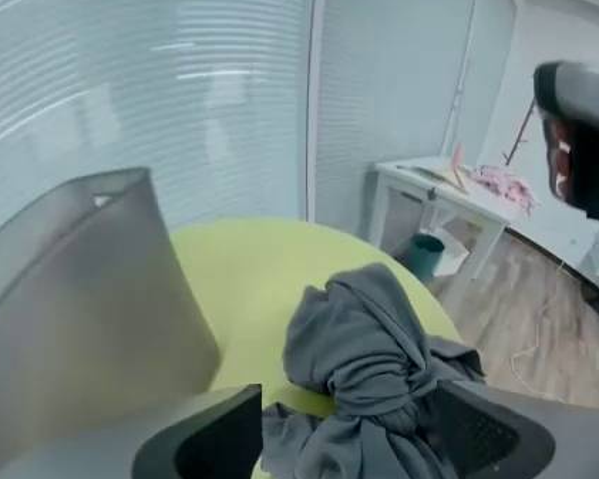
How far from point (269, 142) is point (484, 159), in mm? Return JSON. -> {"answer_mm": 2154}
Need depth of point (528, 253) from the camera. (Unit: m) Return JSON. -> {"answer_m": 1.449}
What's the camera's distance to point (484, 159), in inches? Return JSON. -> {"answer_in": 63.5}
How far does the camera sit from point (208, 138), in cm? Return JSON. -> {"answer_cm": 54.8}
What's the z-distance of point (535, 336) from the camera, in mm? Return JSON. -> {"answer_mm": 761}
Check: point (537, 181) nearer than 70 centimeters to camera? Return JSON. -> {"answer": false}
